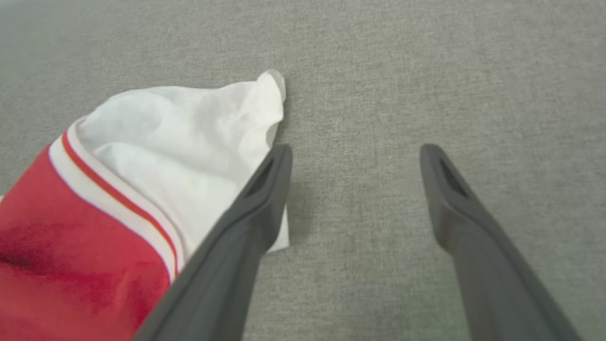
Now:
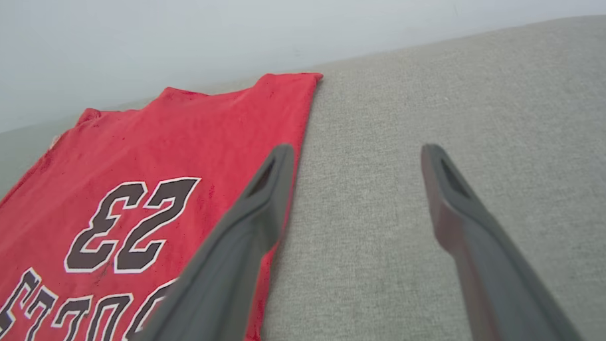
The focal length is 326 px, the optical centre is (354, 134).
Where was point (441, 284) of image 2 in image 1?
[426, 245]
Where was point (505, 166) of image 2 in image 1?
[522, 91]
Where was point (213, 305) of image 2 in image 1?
on the gripper
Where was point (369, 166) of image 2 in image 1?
[345, 85]
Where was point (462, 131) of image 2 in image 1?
[469, 38]
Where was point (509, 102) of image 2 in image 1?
out of view
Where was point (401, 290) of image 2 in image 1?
[375, 251]
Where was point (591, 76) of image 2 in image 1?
out of view
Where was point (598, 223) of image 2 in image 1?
out of view
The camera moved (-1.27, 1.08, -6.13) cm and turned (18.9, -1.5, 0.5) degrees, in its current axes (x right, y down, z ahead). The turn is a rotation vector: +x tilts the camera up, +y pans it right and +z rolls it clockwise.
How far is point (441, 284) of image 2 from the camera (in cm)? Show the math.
Match in image 1: (426, 245)
Lens distortion: small
With the camera's turn undone = (426, 245) rotated by (-18.9, 1.5, -0.5) degrees = (452, 387)
Disparity in y = 387 − 284 = 103 px
Pixels from centre = 387 − 134 = 253 px
Depth = (focal length × move down − pixels from centre × move ahead) ÷ disparity = (326 × 1.08 − 253 × (-6.13)) ÷ 103 = (352.08 − (-1550.89)) ÷ 103 = 1902.97 ÷ 103 = 18.5 cm
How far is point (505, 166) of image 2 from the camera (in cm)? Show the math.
Match in image 1: (522, 91)
Lens distortion: small
With the camera's turn undone = (522, 91) rotated by (-18.9, 1.5, -0.5) degrees = (535, 198)
Disparity in y = 198 − 166 = 32 px
Pixels from centre = 198 − 134 = 64 px
Depth = (focal length × move down − pixels from centre × move ahead) ÷ disparity = (326 × 1.08 − 64 × (-6.13)) ÷ 32 = (352.08 − (-392.32)) ÷ 32 = 744.4 ÷ 32 = 23.3 cm
